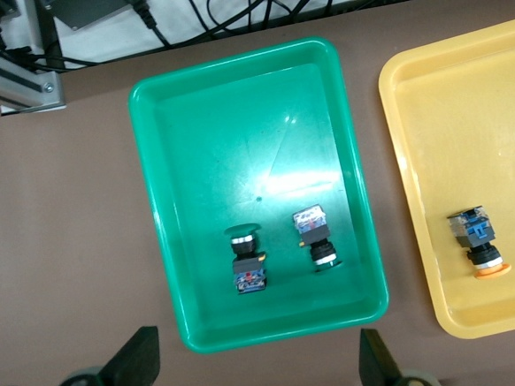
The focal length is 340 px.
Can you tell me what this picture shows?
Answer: It shows a green tray and a yellow tray on a brown surface, with small push-button-like electrical parts lying in them.
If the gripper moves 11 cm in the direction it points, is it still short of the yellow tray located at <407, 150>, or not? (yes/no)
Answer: yes
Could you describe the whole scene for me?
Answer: A green tray holding two small electrical parts that look like push-button switches sits on a brown surface, and a yellow tray with a similar part is partly visible on the right. Black cables and some metal hardware run along the top left. Two dark gripper fingers poke in at the bottom edge.
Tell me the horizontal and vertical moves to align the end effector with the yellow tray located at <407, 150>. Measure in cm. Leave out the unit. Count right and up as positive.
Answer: (+15.0, +10.4)
